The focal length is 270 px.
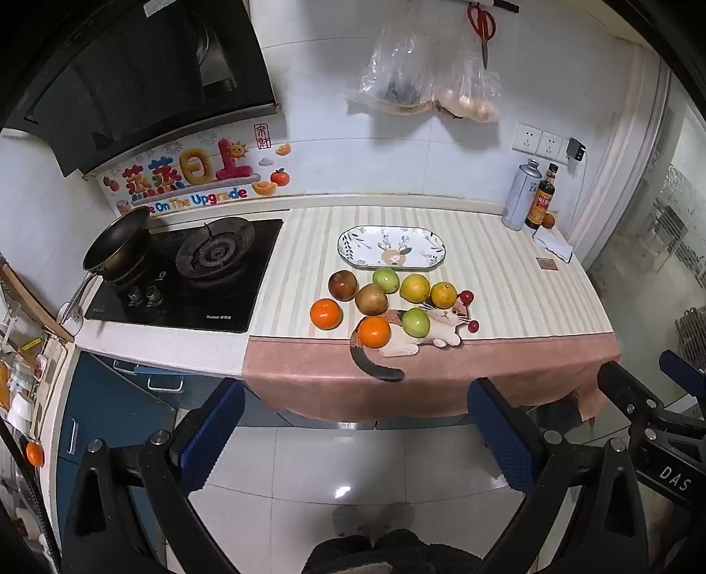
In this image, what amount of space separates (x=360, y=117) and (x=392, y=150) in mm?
137

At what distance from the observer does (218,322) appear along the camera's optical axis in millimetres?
578

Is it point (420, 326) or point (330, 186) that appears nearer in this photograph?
point (420, 326)

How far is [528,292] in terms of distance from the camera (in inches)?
24.26

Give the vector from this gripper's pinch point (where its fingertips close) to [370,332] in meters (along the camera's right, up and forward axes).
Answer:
(0.031, -0.028, 0.385)

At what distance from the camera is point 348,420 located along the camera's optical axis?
0.66 m

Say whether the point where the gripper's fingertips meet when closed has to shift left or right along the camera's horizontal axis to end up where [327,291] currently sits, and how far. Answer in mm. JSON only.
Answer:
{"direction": "left", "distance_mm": 64}

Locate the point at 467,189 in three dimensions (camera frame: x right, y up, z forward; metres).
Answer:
(0.370, 0.360, 0.777)

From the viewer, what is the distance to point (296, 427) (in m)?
1.10

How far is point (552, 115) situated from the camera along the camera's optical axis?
0.50m

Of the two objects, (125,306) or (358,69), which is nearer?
(358,69)

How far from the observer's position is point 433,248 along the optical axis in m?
0.70

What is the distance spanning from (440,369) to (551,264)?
544mm

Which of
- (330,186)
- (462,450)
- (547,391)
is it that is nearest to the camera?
(547,391)

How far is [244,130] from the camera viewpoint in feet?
2.05

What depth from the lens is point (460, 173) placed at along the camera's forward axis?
0.73 meters

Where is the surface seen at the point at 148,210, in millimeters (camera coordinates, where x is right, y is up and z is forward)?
(-695, 300, 680)

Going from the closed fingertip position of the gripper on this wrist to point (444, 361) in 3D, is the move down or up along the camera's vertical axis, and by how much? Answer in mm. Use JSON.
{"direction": "down", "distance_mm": 89}

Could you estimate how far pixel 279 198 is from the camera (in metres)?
0.82

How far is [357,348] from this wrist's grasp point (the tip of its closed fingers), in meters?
0.41

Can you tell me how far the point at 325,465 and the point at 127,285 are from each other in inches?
42.37

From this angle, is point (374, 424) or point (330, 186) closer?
point (330, 186)

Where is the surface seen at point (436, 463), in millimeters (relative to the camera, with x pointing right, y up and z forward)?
(375, -747, 1037)

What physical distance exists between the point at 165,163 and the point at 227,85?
415mm

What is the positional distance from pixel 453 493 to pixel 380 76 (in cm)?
149.0

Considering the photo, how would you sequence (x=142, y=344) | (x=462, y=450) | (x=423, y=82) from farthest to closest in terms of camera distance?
(x=462, y=450)
(x=142, y=344)
(x=423, y=82)

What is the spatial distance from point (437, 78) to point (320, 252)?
0.56 meters
